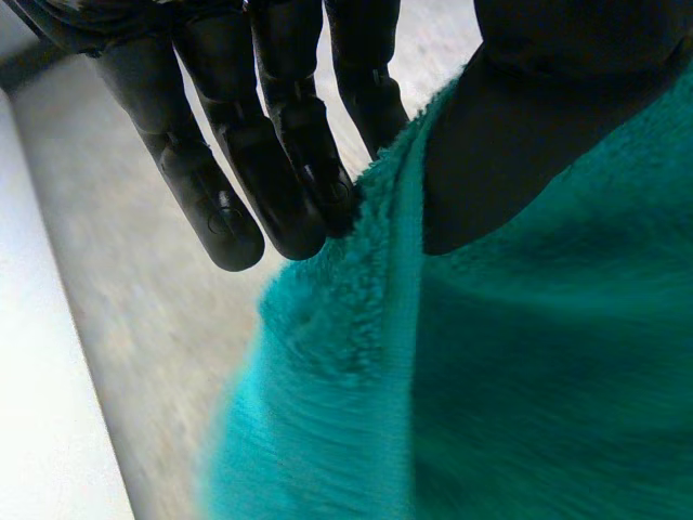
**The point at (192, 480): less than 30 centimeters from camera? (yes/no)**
No.

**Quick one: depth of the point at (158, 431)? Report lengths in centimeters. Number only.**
64.4

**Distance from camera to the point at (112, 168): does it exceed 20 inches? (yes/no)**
Yes.

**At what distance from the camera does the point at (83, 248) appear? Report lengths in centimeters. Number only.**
84.9

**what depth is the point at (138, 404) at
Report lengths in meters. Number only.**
0.674

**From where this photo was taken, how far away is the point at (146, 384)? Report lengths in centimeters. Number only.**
68.5

